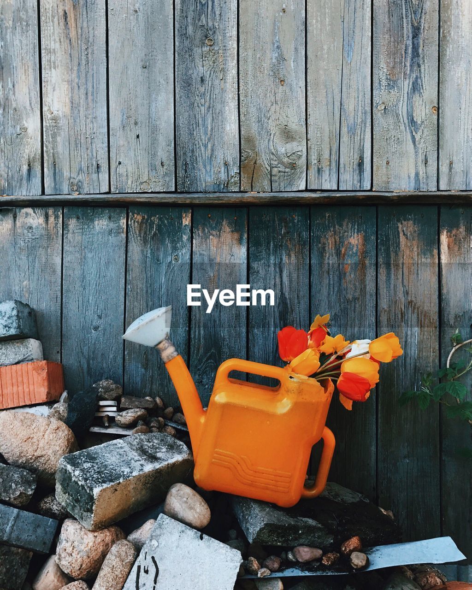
**Question:** Looking at the picture, what's the actual width of the rounded rock at (84, 548)?
(A) 292 millimetres
(B) 188 millimetres
(C) 121 millimetres
**Answer:** C

**Question:** Measure longest side of the gray stone at (317, 520).
(A) 70 millimetres
(B) 142 millimetres
(C) 286 millimetres
**Answer:** C

**Question:** From the camera, how far is the vertical wooden plank at (405, 372)?
(A) 2401 millimetres
(B) 843 millimetres
(C) 1423 millimetres
**Answer:** C

**Question:** I'd like to know the distance between the gray stone at (317, 520) and the rounded rock at (84, 548).
(A) 403 millimetres
(B) 3482 millimetres
(C) 1697 millimetres
(D) 827 millimetres
**Answer:** A

**Question:** Can you estimate how long the concrete block at (120, 477) is?
(A) 51 millimetres
(B) 535 millimetres
(C) 244 millimetres
(D) 111 millimetres
**Answer:** C

**Question:** Find the true width of the vertical wooden plank at (405, 372).
(A) 117 millimetres
(B) 64 millimetres
**Answer:** A

**Question:** The orange plastic watering can at (249, 422) — real length?
(A) 989 millimetres
(B) 660 millimetres
(C) 441 millimetres
(D) 294 millimetres
**Answer:** C

